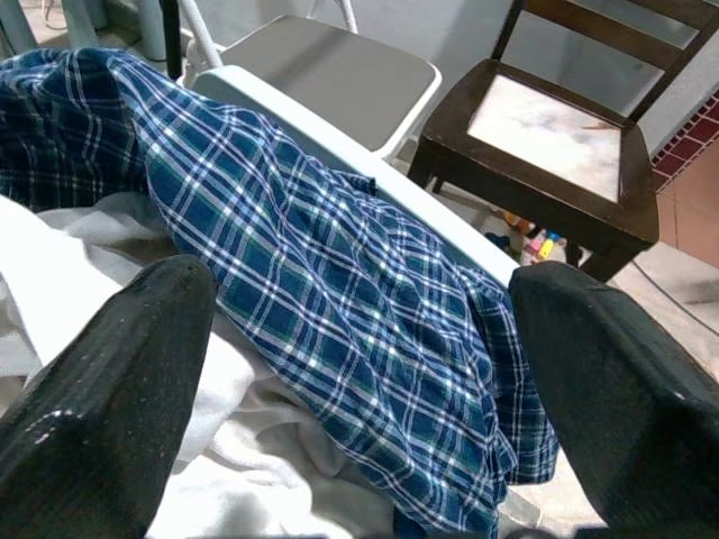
Order the spot at <608, 429> and the spot at <619, 151> by distance to the camera: which is closest? Answer: Comparing the spot at <608, 429> and the spot at <619, 151>, the smaller distance from the camera belongs to the spot at <608, 429>.
I want to know how far the spot at <339, 500> is from the camera. No need to be exact. Answer: The depth of the spot at <339, 500> is 20 cm.
What is the distance between the spot at <329, 503> and the spot at <497, 425>, measured point to point? No need to be exact. Answer: Measured in 3D, the distance from the spot at <329, 503> to the spot at <497, 425> is 10 cm.
Estimate the distance between the camera and the spot at <475, 504>. No need to be exact. Answer: The picture puts the spot at <475, 504> at a depth of 20 cm.
How far do you reckon the spot at <427, 317> is from the spot at <619, 151>? No need to be exact. Answer: The distance separating the spot at <427, 317> and the spot at <619, 151> is roughly 82 cm.
Where along the depth axis is the spot at <329, 503>, counting from the camera? No need to be exact. Answer: The distance from the camera to the spot at <329, 503> is 20 cm.
How much distance separates the camera from the spot at <497, 425>? No need to be exact. Answer: From the look of it, the spot at <497, 425> is 24 cm from the camera.
What distance is the spot at <427, 317> from the camera at? No need to be exact. Answer: The camera's distance to the spot at <427, 317> comes out to 22 cm.
